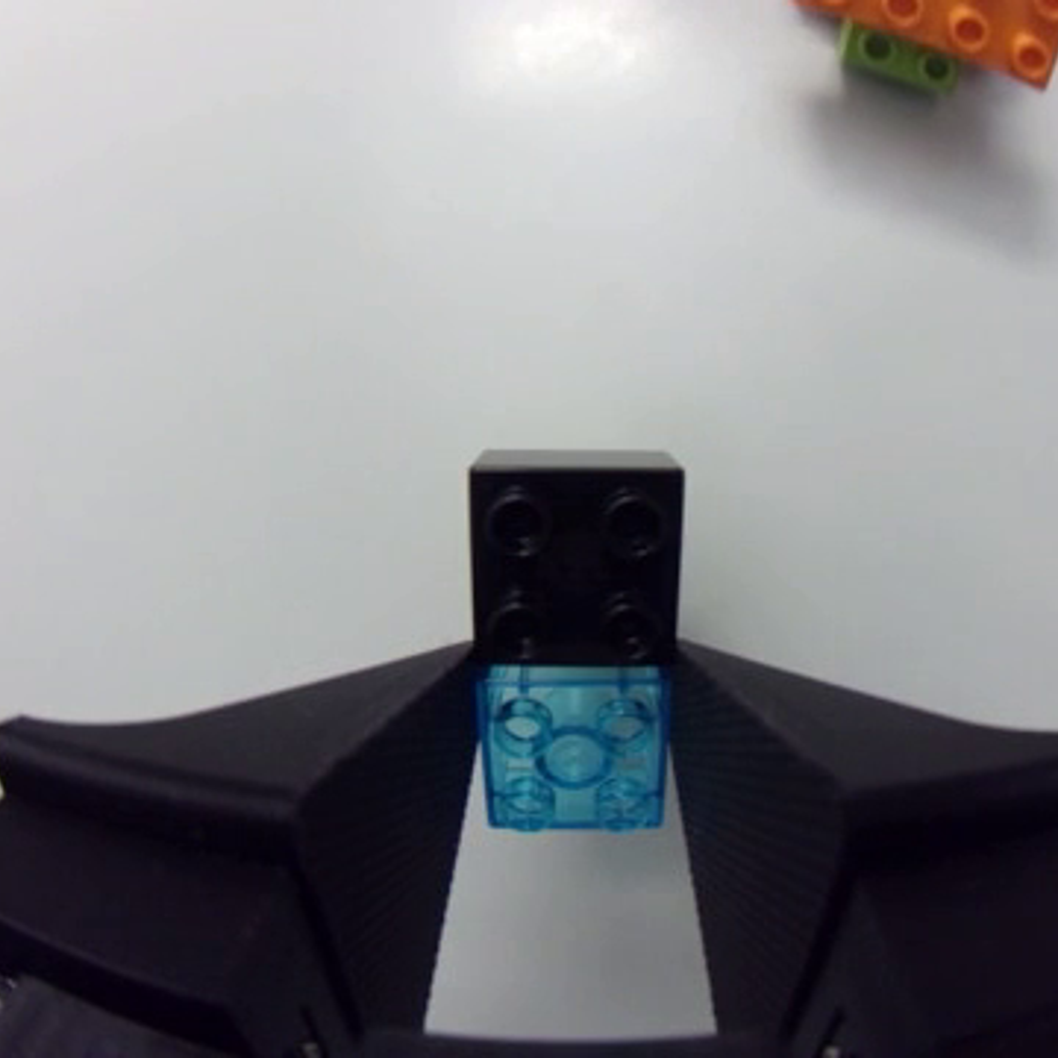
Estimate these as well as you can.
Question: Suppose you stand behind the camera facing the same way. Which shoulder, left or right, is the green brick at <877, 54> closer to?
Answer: right

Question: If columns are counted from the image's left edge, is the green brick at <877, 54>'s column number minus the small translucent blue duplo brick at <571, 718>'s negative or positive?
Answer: positive

